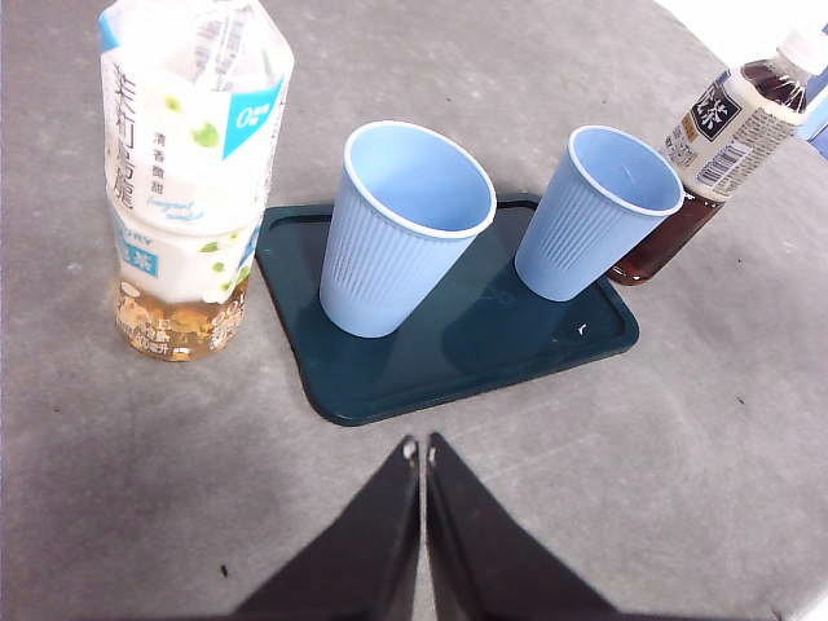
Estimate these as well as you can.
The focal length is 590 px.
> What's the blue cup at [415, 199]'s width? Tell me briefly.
The blue cup at [415, 199] measures 0.075m across.
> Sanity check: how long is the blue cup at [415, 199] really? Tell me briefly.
The estimate for the length of the blue cup at [415, 199] is 0.120m.
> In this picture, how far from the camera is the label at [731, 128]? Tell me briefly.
The label at [731, 128] is at a depth of 0.381m.
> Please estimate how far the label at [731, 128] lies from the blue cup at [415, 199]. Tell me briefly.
Going straight from the label at [731, 128] to the blue cup at [415, 199] covers 0.212m.
